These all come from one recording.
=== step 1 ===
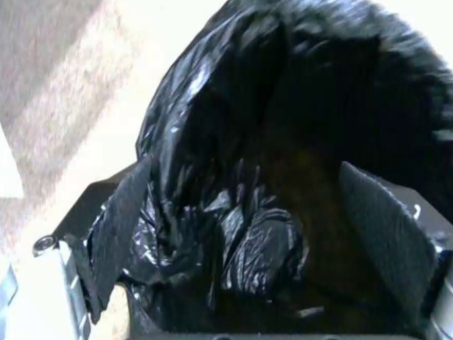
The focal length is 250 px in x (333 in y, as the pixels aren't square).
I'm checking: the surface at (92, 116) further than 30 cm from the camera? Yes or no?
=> Yes
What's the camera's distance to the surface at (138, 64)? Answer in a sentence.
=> The depth is 43.5 cm.
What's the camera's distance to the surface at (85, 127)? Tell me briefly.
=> Maybe 39.9 cm.
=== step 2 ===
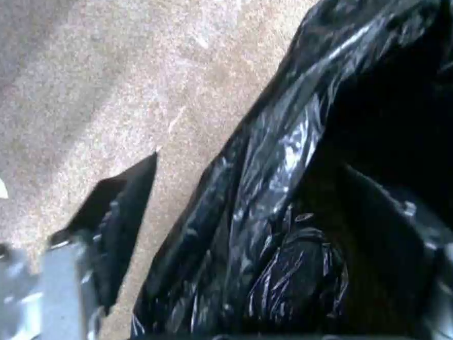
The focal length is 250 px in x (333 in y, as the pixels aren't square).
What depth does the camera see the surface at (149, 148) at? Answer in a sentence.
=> It's roughly 34.5 cm from the lens.
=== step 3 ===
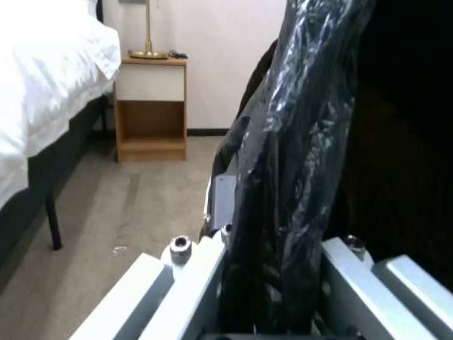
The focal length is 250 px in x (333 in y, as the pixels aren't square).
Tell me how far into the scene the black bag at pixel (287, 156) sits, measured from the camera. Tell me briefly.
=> Roughly 7.7 cm.
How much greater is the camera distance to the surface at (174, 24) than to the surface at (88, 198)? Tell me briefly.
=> Something like 55.8 cm.
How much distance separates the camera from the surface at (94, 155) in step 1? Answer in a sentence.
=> It's about 39.6 cm away.
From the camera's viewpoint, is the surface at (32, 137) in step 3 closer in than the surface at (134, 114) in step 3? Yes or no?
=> Yes
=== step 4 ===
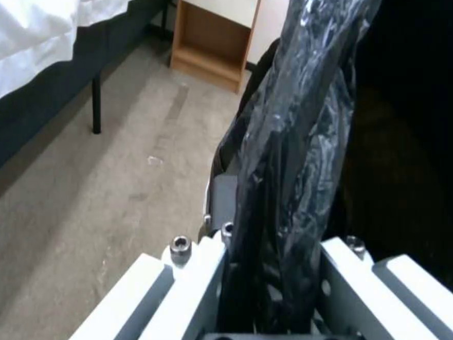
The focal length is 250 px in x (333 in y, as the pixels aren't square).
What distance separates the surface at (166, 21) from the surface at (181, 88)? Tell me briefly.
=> Best guess: 60.7 cm.
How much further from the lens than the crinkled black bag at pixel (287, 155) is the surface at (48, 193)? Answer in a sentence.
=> The surface at (48, 193) is farther by 57.5 cm.
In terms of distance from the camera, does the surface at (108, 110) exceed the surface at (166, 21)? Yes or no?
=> No
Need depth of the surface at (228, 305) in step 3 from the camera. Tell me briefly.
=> 9.4 cm from the camera.
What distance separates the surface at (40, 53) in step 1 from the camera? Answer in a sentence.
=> I'd estimate 40.3 cm.
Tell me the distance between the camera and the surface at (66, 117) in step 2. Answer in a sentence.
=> It's roughly 32.6 cm from the lens.
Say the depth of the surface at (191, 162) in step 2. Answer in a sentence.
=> It's roughly 35.9 cm from the lens.
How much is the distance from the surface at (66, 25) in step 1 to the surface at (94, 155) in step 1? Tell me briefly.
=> Looks like 18.0 cm.
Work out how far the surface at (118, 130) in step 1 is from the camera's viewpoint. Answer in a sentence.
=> The camera is 41.1 cm from the surface at (118, 130) in step 1.
